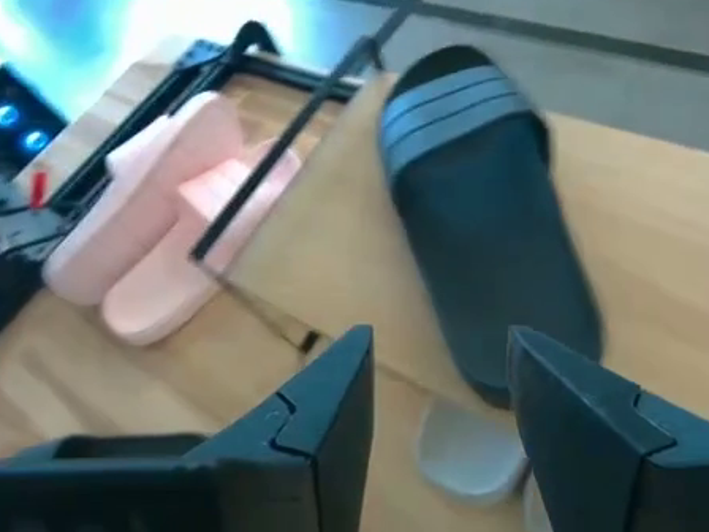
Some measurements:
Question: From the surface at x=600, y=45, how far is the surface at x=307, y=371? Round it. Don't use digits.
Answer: One hundred ninety-two centimetres.

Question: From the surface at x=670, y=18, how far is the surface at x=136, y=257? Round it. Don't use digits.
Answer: One hundred eighty-five centimetres.

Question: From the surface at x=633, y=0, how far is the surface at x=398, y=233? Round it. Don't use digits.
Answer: One hundred ninety centimetres.

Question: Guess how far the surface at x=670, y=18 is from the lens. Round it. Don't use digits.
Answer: One hundred sixty centimetres.

